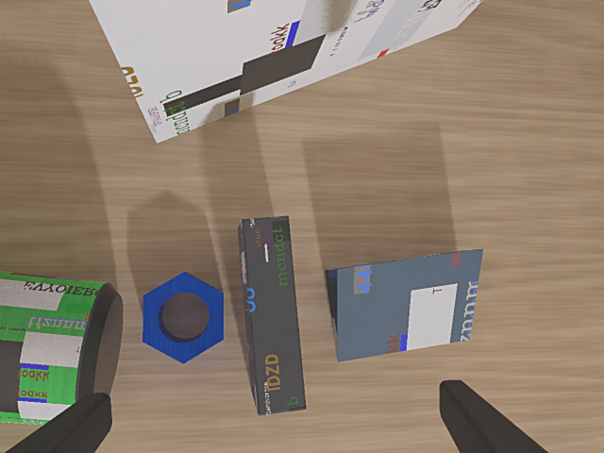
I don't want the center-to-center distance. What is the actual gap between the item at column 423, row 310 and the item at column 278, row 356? 20 mm
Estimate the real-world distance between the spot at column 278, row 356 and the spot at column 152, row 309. 58 mm
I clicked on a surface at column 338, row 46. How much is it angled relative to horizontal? 90 degrees
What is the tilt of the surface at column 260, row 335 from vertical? 90 degrees
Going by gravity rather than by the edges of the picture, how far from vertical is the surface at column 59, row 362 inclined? 89 degrees
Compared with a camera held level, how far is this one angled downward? 80 degrees
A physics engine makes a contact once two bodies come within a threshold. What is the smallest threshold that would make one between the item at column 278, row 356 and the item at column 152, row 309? 8 mm
